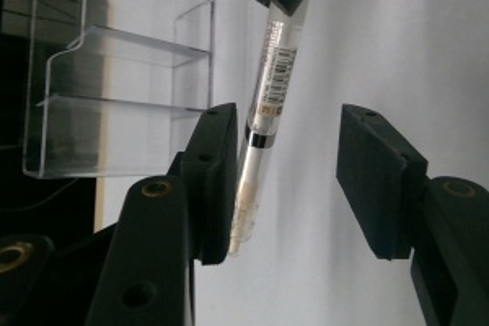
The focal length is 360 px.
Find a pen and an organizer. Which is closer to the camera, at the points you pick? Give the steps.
Pen: pixel (284, 28), depth ≈ 11.4 cm
Organizer: pixel (119, 82), depth ≈ 20.6 cm
Comparison: 11.4 < 20.6
Closer: pen
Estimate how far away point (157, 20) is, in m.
0.224
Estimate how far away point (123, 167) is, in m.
0.209
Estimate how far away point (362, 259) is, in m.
0.154
